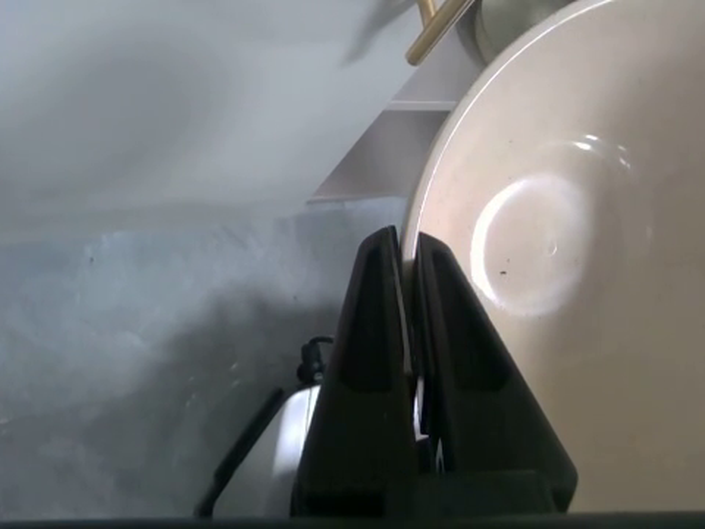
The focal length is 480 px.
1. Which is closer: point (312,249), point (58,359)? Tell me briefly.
It's point (58,359).
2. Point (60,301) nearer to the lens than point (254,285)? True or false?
true
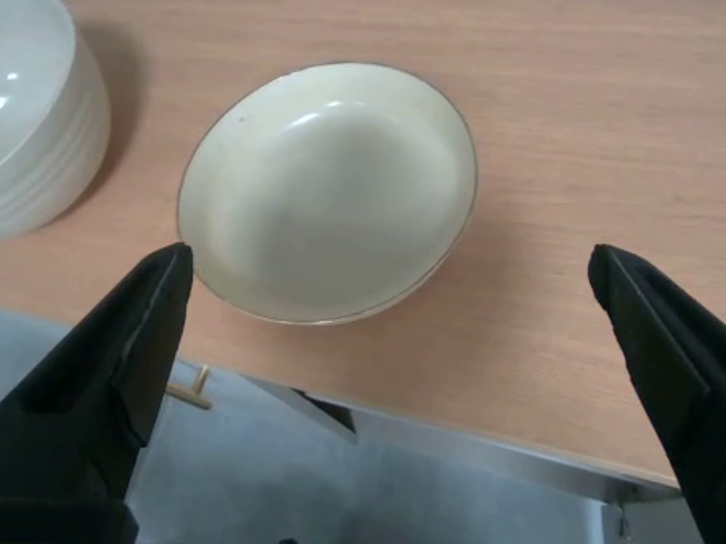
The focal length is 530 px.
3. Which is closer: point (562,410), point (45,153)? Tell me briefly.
It's point (562,410).
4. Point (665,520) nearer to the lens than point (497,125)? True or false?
false
